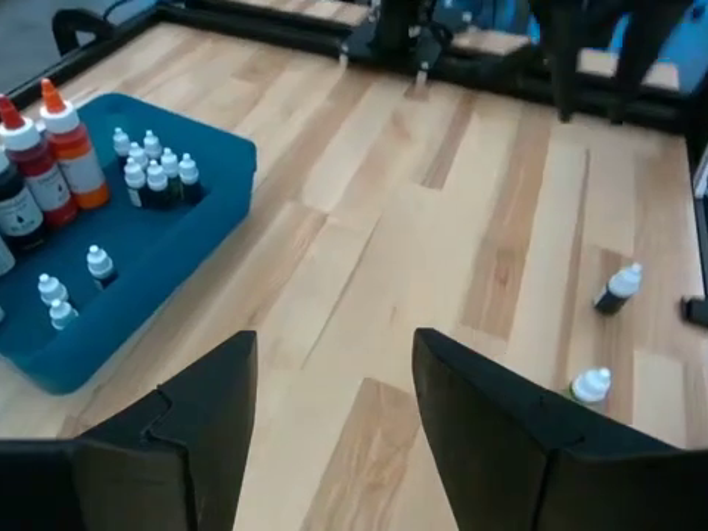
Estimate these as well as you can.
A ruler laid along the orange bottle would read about 11.8 centimetres.
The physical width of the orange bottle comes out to 3.1 centimetres.
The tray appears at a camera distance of 34.8 centimetres.
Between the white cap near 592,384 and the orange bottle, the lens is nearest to the white cap.
